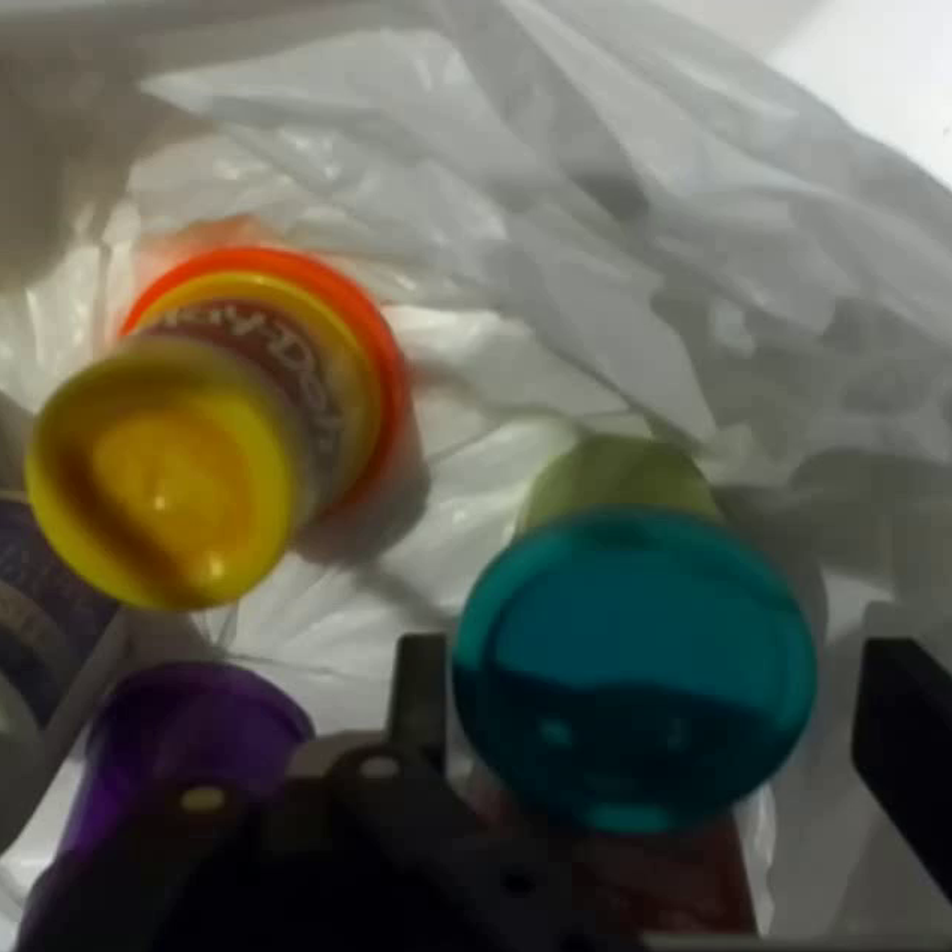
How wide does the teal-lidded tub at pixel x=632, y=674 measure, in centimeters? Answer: about 4.9 cm
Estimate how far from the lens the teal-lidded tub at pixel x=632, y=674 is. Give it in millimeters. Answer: about 150 mm
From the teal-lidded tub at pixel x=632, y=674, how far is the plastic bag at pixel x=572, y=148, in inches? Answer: about 2.7 in
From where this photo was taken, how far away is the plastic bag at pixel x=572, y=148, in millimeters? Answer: about 132 mm
